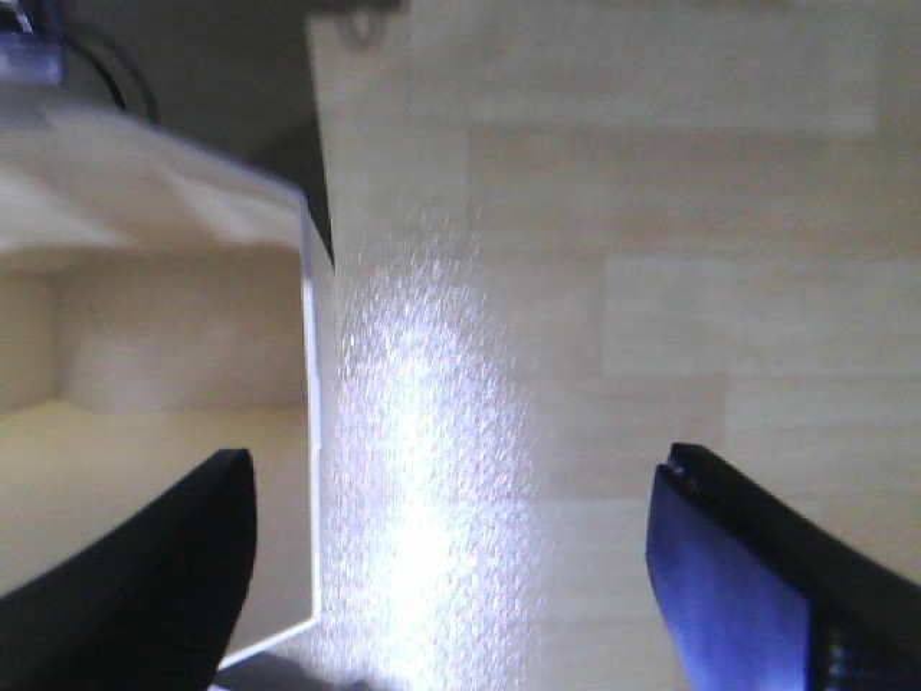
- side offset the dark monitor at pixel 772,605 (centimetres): right 3.4
